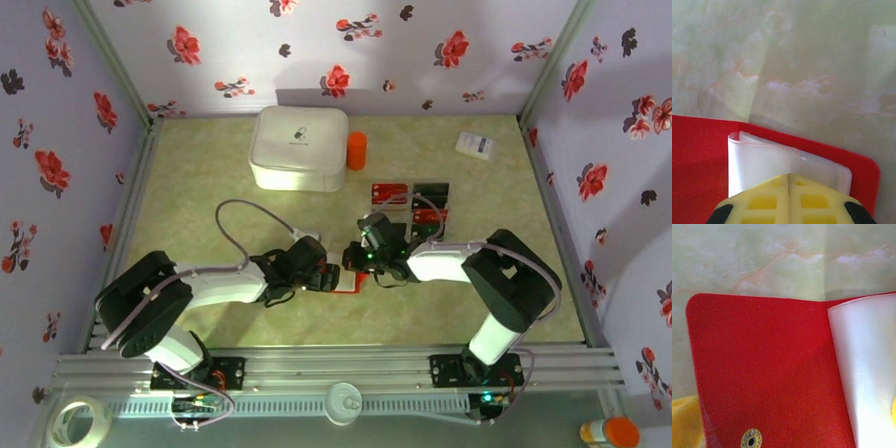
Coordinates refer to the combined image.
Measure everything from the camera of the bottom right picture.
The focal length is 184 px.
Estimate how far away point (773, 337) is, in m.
0.104
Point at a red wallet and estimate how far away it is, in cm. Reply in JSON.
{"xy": [765, 364], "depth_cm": 10.1}
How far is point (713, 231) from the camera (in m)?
0.107
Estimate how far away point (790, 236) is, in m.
0.115
